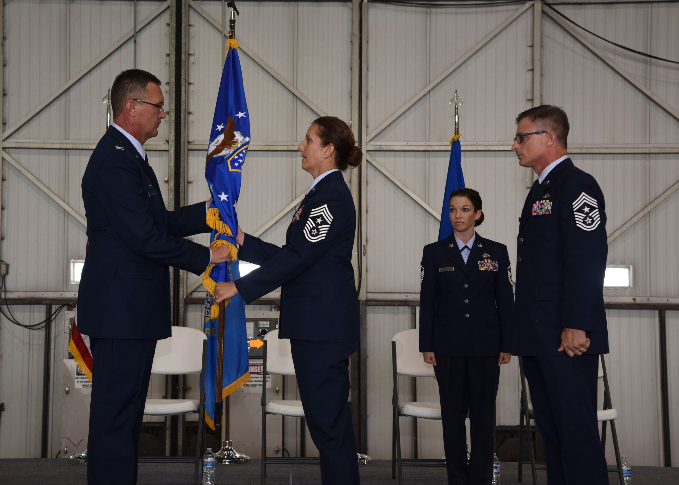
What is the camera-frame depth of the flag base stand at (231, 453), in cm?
448.4
